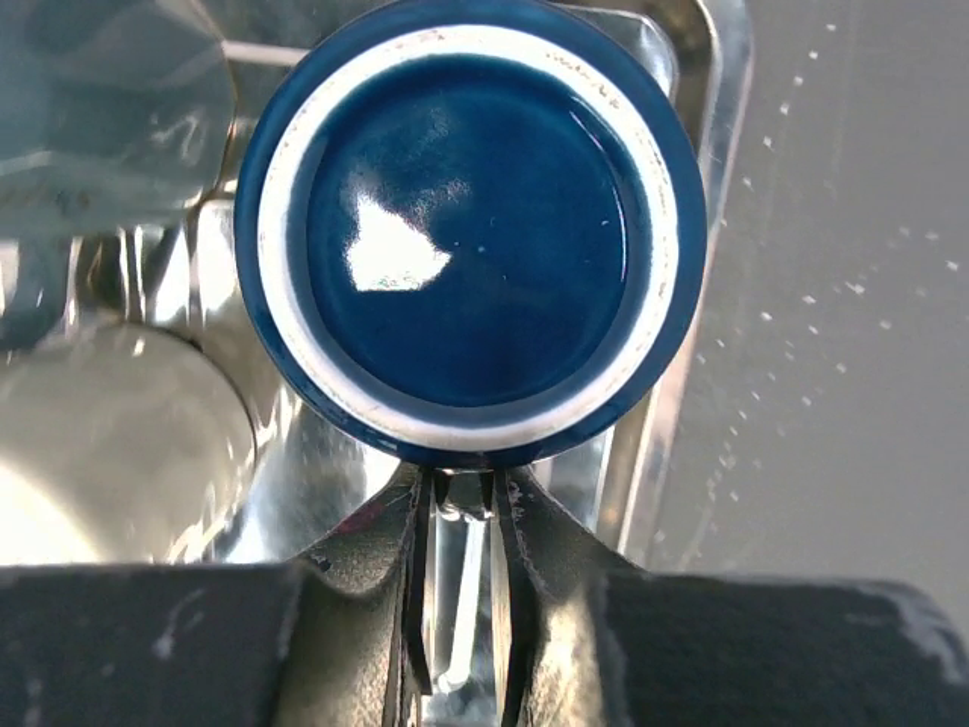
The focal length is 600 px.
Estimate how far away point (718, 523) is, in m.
0.236
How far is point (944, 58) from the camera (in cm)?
18.6
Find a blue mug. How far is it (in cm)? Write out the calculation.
Location: (473, 215)
Edge pixels: (235, 234), (704, 234)
Size in the image = 704 - 235 = 469 px
Physical size ≈ 7.8 cm
Distance from the camera = focal length · physical size / size in the image = 600 · 7.8 / 469 = 10.0 cm
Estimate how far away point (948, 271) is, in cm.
20.6
